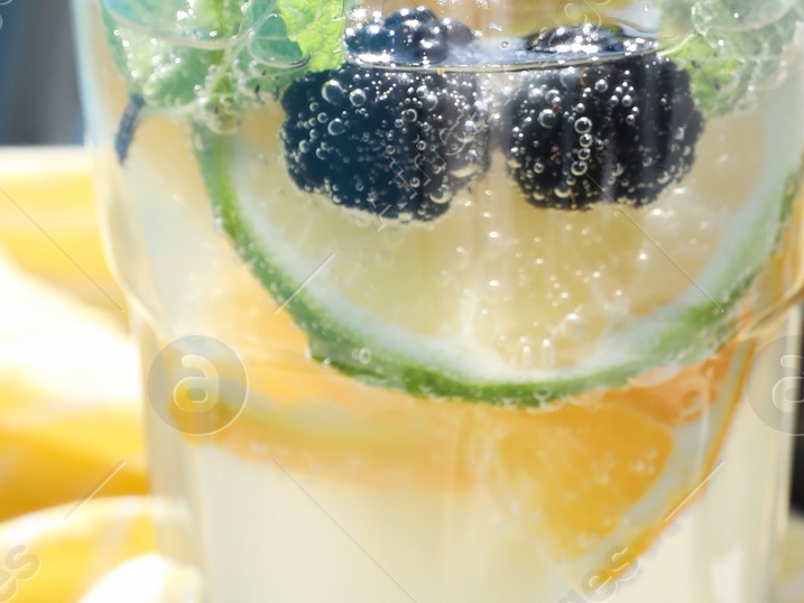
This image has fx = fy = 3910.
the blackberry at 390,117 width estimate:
2 cm
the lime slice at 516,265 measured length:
5 cm
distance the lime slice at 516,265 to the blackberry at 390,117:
2 cm
